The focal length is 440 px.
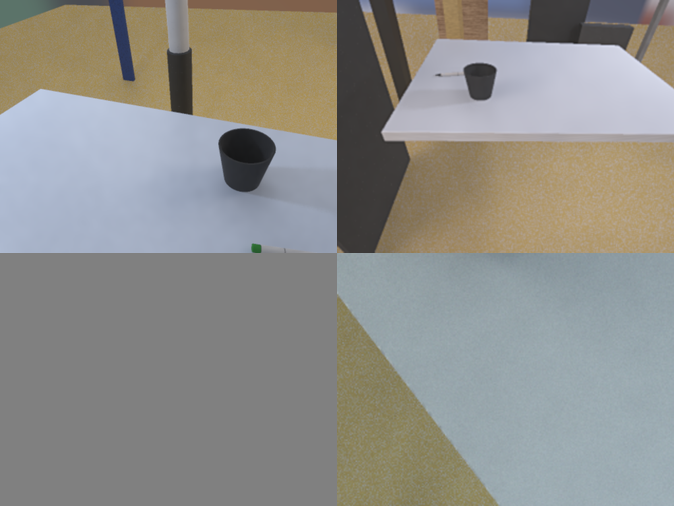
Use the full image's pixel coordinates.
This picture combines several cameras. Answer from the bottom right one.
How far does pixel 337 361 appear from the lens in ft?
4.08

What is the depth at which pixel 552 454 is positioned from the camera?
17.49 inches

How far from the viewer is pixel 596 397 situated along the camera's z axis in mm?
451

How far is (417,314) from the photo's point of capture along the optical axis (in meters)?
0.45

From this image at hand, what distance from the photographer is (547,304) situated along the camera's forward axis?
0.46 meters

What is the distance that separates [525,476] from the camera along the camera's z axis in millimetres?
441

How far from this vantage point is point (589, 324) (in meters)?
0.46
